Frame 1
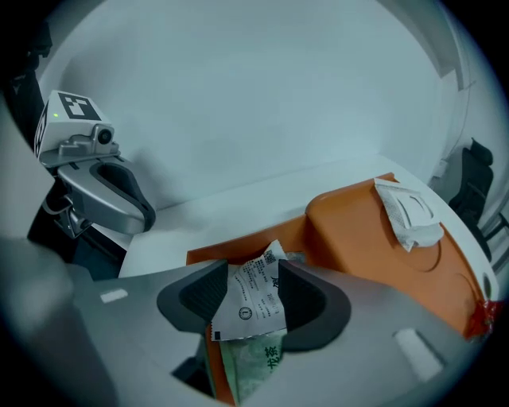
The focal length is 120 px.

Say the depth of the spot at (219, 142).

About 0.216 m

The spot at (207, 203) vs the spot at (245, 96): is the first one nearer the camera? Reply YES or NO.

NO

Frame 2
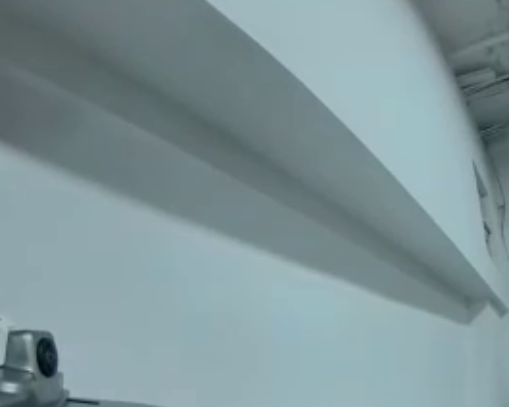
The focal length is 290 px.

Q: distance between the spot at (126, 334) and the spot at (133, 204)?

About 0.154 m

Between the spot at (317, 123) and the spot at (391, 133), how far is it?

About 0.195 m

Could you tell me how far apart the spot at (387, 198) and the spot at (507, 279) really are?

About 1.888 m

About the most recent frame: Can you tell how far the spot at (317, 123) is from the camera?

About 0.428 m

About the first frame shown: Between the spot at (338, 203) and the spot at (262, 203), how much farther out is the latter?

About 0.129 m

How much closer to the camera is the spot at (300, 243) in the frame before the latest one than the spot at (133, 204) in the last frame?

0.249 m

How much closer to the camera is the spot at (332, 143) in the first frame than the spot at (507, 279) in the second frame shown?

1.258 m

